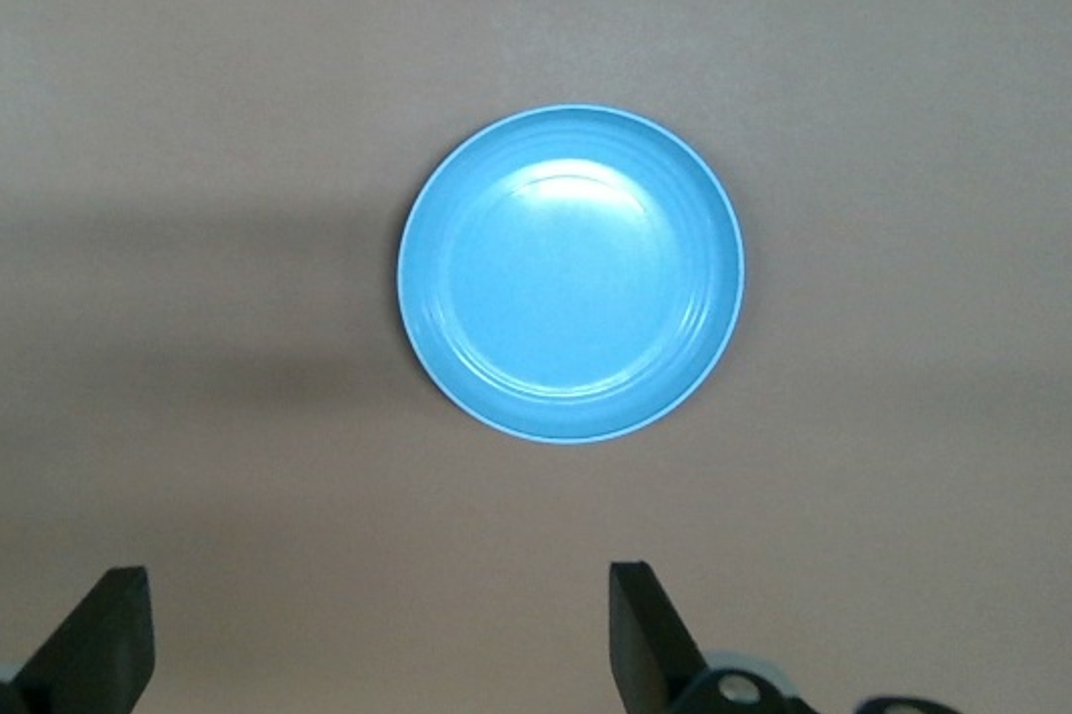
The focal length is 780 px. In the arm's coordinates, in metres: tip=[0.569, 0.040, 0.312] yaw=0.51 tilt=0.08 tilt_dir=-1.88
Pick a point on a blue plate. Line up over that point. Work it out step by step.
Blue plate: pixel (574, 258)
Spot straight below the gripper: (438, 304)
Gap right in the image ~ 0.080 m
Gap up in the image ~ 0.026 m
Image right, in the arm's axes = (cos(yaw), sin(yaw)) = (cos(0.51), sin(0.51)) = (0.873, 0.488)
Image up, in the arm's axes = (-sin(yaw), cos(yaw)) = (-0.488, 0.873)
Move = gap right * image right + gap up * image up = 0.080 * (0.873, 0.488) + 0.026 * (-0.488, 0.873) = (0.057, 0.062) m
Goal = tip + move = (0.569, 0.040) + (0.057, 0.062) = (0.626, 0.102) m
Distance to move = sqrt(0.057**2 + 0.062**2) = 0.084 m
Lined up already (within 0.02 m)? 0.084 >= 0.02, so no
